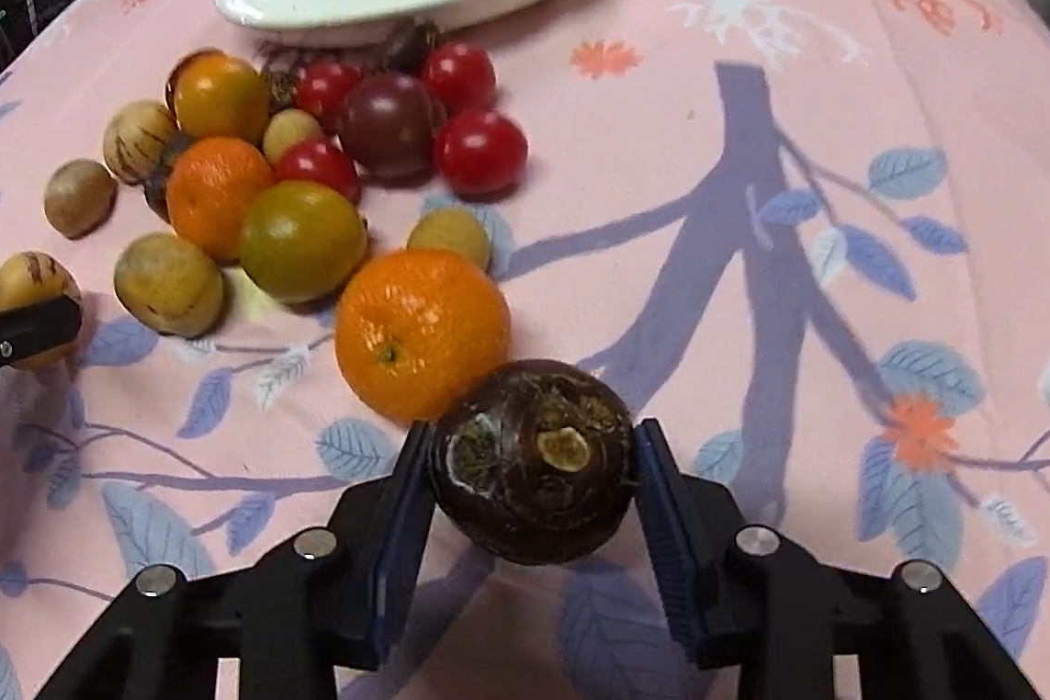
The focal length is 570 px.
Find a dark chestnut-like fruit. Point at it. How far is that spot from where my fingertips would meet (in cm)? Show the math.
Where the fingertips would meet: pixel (544, 449), depth ≈ 12.9 cm
Dark chestnut-like fruit: pixel (534, 461), depth ≈ 10.3 cm
Ahead = object depth - fingertip depth = 10.3 - 12.9 = -2.6 cm
Right of the fingertips ≈ -0.2 cm
Down from the fingertips ≈ -0.5 cm
Distance = sqrt(ahead^2 + right^2 + down^2) = sqrt((-2.6)^2 + (-0.2)^2 + (-0.5)^2) = 2.7 cm
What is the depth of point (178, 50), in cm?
29.5
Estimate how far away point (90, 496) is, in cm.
14.1
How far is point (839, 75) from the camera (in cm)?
22.7
